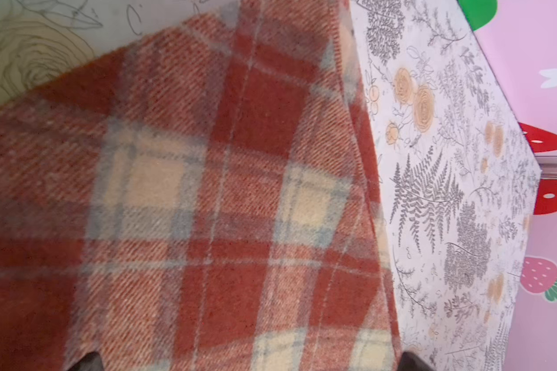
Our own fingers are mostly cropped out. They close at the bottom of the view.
1. What lateral and vertical jog brings the TCP onto the line toward the plaid at pixel 147,216? No need to be exact.
Left by 4 centimetres and up by 2 centimetres
2. What is the forward (approach-axis) distance from the jaw tips to the plaid at pixel 147,216? No need to be exact.
5 centimetres
